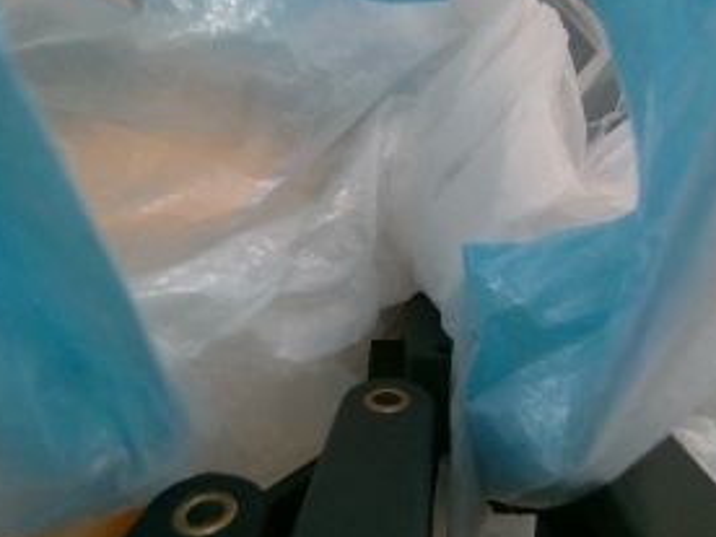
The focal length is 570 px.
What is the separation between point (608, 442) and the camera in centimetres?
6.1

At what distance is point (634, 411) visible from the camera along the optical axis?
0.061 metres

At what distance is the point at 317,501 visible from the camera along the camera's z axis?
58 mm

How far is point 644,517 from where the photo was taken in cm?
5.5

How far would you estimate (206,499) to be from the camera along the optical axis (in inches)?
2.43

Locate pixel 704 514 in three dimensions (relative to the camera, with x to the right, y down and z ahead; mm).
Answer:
(35, 25, 54)

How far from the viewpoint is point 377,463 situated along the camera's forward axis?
6.4 centimetres

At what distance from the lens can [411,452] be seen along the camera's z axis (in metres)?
0.065

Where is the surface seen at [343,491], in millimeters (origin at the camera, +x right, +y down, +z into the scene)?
(-1, 24, 59)

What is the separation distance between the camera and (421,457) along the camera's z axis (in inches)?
2.51

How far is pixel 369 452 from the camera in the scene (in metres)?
0.065

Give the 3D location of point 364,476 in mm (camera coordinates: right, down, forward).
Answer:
(1, 23, 62)
